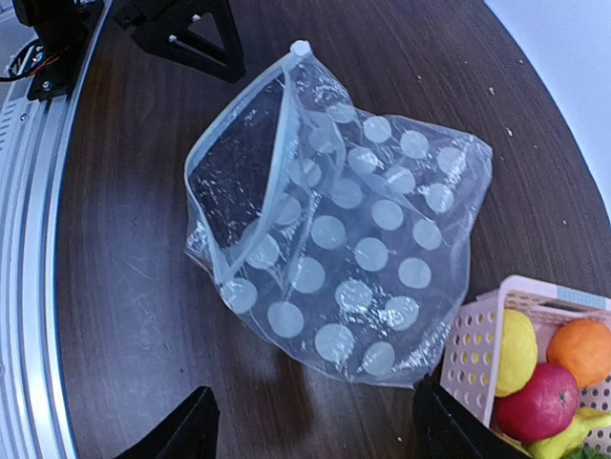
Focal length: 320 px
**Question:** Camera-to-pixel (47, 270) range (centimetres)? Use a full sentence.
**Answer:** The camera is separated from pixel (47, 270) by 22.3 centimeters.

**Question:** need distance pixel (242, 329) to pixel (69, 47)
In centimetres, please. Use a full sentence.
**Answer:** Going straight from pixel (242, 329) to pixel (69, 47) covers 40.0 centimeters.

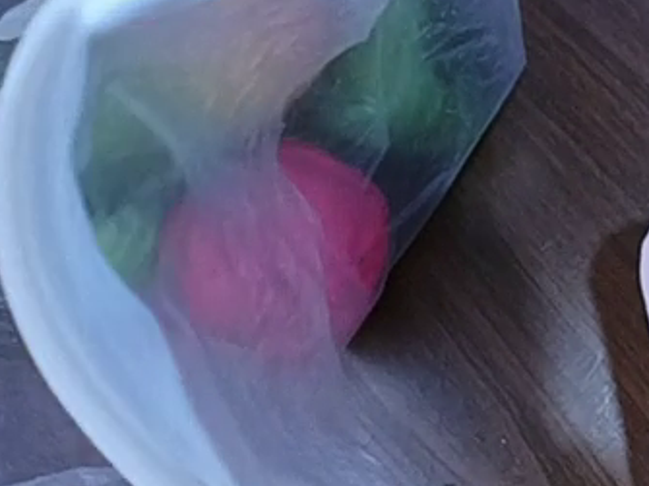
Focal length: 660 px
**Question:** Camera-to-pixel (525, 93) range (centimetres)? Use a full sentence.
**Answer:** The camera is separated from pixel (525, 93) by 24.7 centimeters.

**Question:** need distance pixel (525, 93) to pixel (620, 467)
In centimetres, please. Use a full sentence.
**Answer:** Going straight from pixel (525, 93) to pixel (620, 467) covers 14.9 centimeters.

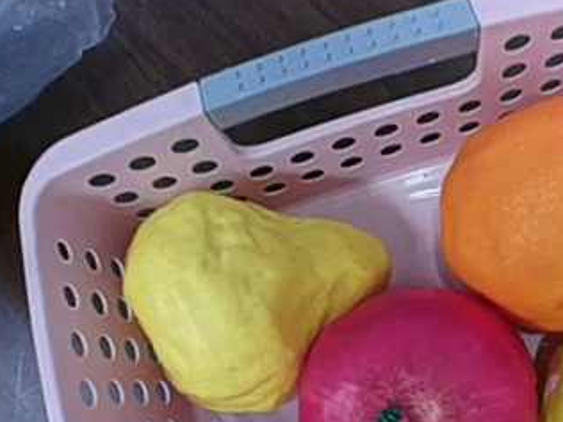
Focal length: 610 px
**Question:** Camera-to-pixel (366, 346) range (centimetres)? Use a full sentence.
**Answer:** The camera is separated from pixel (366, 346) by 15.3 centimeters.

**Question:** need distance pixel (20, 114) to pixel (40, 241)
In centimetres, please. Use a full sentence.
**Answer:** Going straight from pixel (20, 114) to pixel (40, 241) covers 15.2 centimeters.

